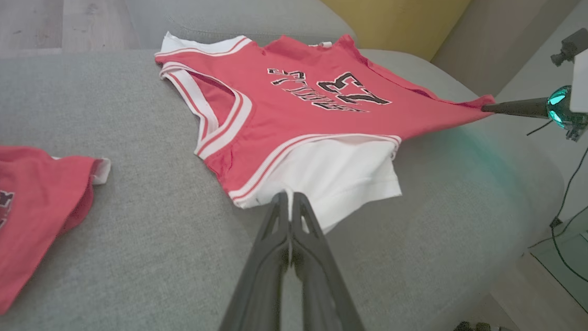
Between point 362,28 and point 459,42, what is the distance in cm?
35.4

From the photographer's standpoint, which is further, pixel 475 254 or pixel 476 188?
pixel 476 188

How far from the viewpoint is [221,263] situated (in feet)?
0.622

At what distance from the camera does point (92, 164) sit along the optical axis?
18.9cm

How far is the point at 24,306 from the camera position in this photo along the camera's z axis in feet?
0.457

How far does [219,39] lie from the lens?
0.556m

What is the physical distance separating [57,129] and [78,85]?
0.247 feet

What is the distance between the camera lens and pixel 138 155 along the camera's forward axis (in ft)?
0.751

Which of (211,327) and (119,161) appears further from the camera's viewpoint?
(119,161)

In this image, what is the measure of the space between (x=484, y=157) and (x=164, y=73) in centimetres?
48.6

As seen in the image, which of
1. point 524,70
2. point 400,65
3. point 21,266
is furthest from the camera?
point 524,70

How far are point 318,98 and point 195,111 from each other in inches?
6.19

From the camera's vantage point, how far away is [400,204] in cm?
28.4

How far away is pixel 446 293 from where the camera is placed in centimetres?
23.9

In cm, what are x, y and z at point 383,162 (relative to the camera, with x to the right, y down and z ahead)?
(6.2, -0.2, 17.9)

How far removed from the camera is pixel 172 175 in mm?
224

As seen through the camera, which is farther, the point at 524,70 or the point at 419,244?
the point at 524,70

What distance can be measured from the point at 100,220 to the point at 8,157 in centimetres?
8.5

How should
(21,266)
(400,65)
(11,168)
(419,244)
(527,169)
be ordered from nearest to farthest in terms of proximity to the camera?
(21,266) → (11,168) → (419,244) → (527,169) → (400,65)

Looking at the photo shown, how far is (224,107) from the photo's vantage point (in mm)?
289

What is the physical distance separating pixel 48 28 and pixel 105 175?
124.9 cm

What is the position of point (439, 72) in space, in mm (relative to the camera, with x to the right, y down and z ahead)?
(368, -236, 657)

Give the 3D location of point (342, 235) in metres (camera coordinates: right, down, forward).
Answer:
(0.045, 0.066, 0.237)
